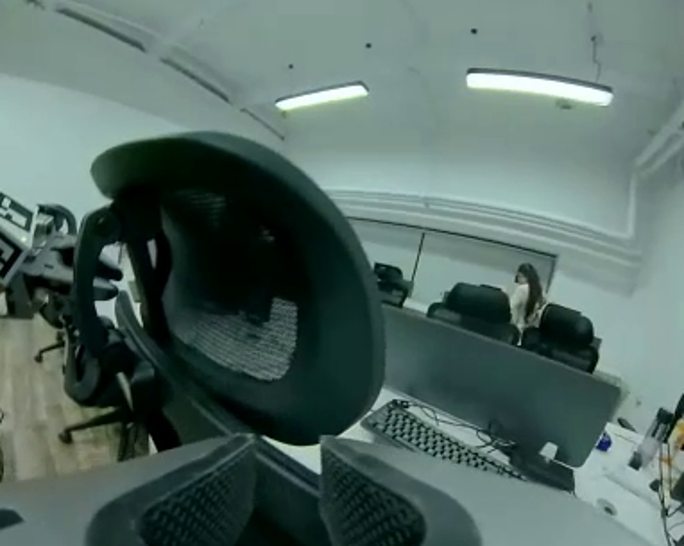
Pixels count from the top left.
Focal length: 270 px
Q1. dist the black keyboard at (439, 444) to point (271, 142), in meters?
A1. approximately 4.90 metres

Q2. dist point (412, 85) to point (409, 342), in meters?
A2. approximately 3.41 metres

Q3. dist point (42, 172) to point (135, 453), in meters?
A3. approximately 3.08 metres

Q4. dist point (110, 133) to point (85, 158), in meters?
A4. approximately 0.44 metres

